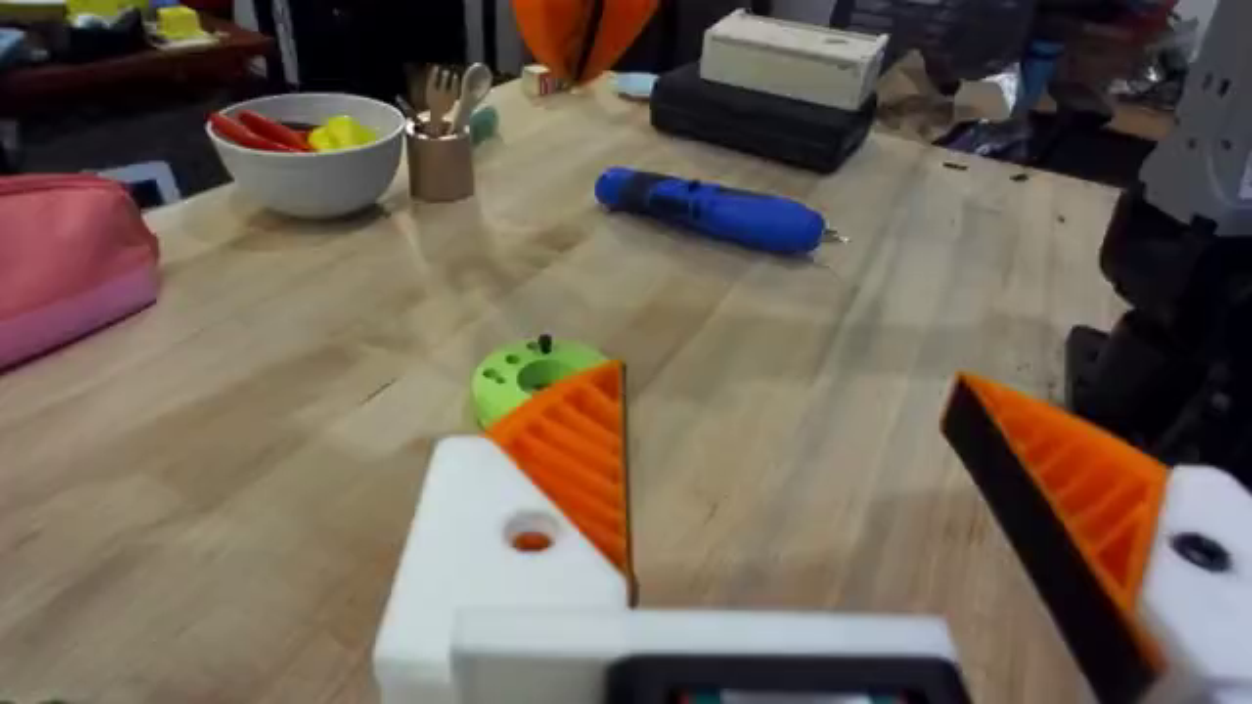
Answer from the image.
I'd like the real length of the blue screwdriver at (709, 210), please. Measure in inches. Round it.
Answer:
8
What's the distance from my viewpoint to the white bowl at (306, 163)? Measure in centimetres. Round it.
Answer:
54
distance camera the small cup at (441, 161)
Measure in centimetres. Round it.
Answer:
63
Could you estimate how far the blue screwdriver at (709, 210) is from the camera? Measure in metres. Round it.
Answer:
0.61
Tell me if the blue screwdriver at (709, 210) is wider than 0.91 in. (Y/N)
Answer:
Y
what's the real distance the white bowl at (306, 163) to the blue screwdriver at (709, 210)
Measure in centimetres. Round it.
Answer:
32
